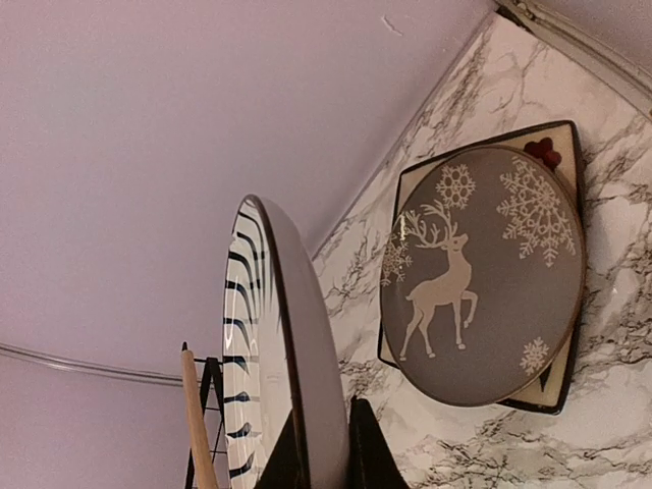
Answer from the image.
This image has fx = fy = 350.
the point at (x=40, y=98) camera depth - 308 mm
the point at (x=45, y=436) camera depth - 677 mm
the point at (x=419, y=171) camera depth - 357 mm
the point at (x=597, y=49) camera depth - 209 mm
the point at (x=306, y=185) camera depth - 499 mm
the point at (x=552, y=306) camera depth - 191 mm
